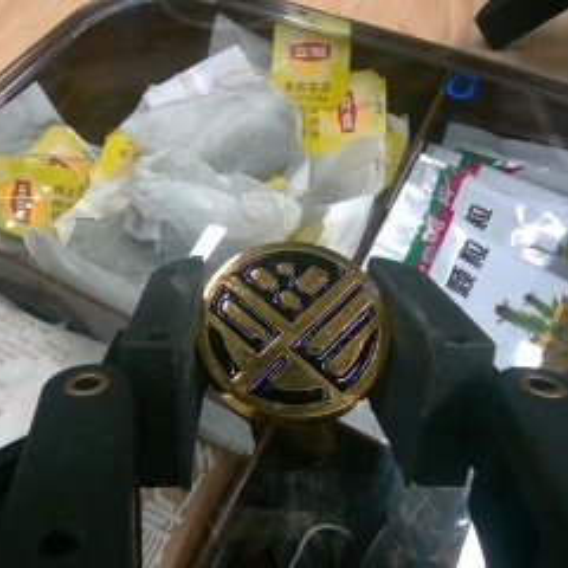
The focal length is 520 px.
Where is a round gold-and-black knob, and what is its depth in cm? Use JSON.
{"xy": [292, 327], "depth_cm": 7.8}
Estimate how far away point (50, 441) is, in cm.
5.9
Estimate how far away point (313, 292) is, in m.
0.081
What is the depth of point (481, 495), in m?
0.070
